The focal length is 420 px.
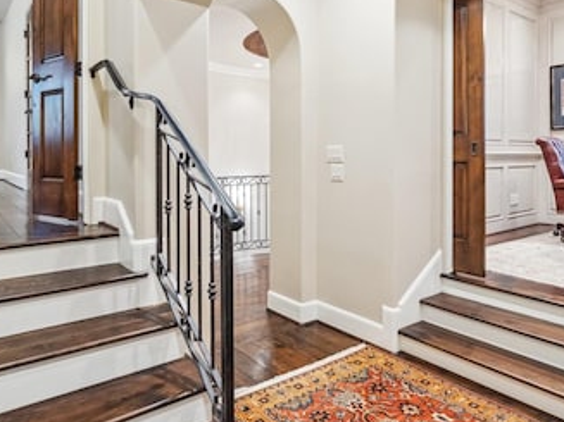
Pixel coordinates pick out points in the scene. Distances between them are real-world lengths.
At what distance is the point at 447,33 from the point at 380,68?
0.69 metres

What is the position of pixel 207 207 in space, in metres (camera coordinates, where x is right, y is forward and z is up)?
(-0.30, 1.65, 0.02)

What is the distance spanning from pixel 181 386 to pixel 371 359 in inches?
61.2

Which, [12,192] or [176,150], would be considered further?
[12,192]

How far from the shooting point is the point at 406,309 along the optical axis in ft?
10.1

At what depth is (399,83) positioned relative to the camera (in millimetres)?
2859

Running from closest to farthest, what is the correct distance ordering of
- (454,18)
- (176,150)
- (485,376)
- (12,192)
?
1. (176,150)
2. (485,376)
3. (454,18)
4. (12,192)

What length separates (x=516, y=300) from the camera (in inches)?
115

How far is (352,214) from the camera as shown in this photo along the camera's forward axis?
10.6 ft

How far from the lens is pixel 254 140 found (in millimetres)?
8928

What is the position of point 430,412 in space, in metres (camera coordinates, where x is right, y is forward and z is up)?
(0.74, 2.36, -1.01)

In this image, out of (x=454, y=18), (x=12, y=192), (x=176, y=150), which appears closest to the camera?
(x=176, y=150)

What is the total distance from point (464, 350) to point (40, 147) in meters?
2.99

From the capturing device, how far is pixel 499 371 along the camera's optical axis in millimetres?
2541

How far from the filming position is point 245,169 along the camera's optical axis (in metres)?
8.96

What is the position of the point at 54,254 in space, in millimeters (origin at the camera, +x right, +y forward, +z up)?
(-1136, 2044, -204)

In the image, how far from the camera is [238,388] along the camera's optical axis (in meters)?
2.52

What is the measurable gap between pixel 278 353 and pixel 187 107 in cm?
175

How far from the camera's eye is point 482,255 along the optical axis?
3.22 m

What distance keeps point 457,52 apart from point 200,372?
2.77 meters

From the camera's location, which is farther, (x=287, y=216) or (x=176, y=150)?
(x=287, y=216)

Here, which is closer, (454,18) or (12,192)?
(454,18)

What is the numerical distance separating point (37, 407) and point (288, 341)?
1.86 meters
